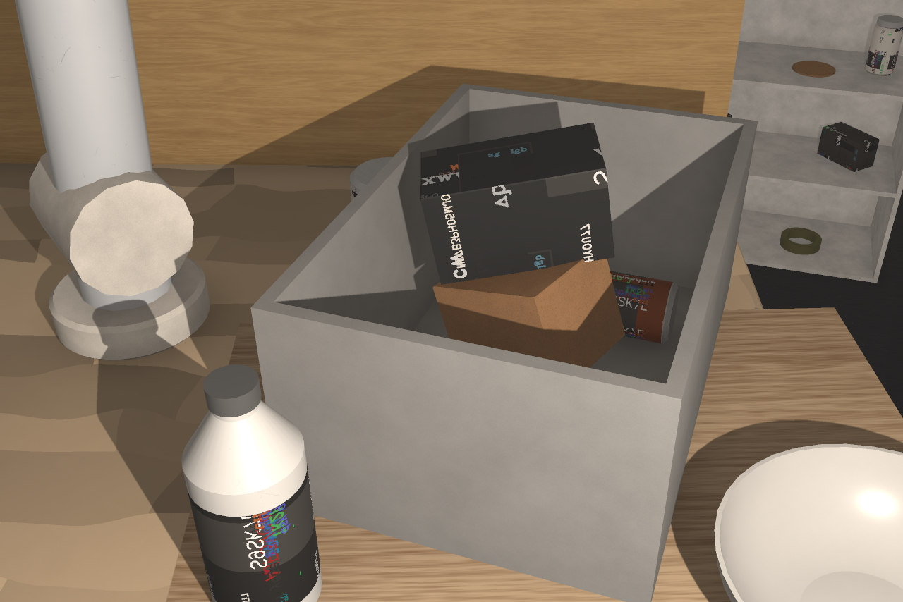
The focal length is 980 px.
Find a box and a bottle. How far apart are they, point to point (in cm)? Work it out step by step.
Box: pixel (517, 204), depth ≈ 69.2 cm
Bottle: pixel (251, 495), depth ≈ 53.9 cm
Difference in the image plane ≈ 23.5 cm
Depth difference = 69.2 − 53.9 = 15.3 cm
Straight-line distance = √(difference in the image plane² + depth difference²) = √(23.5² + 15.3²) = 28.0 cm
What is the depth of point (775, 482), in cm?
64.3
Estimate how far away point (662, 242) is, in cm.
89.3
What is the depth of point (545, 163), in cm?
69.4
